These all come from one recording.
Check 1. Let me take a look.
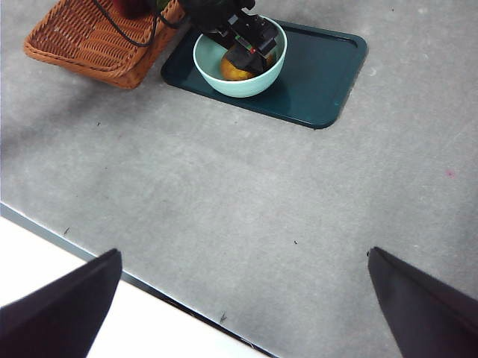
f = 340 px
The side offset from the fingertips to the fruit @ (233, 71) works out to 1.5 cm left.
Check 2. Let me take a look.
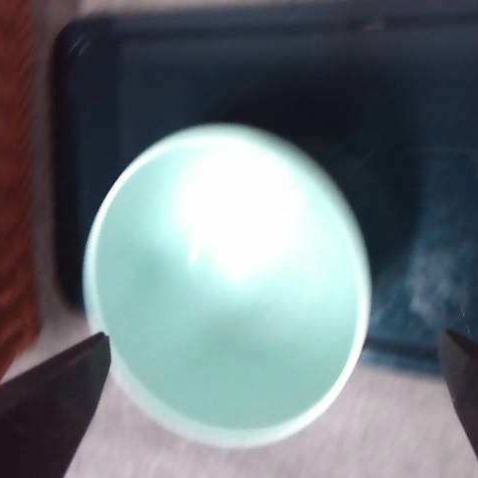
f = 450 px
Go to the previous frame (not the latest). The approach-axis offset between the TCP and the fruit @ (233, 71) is 35.3 cm.
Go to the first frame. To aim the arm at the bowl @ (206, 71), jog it 5.0 cm left and 4.3 cm up.
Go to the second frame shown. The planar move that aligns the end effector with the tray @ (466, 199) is 8.1 cm right and 1.8 cm up.
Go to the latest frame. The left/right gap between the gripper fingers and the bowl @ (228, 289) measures 2.5 cm left.
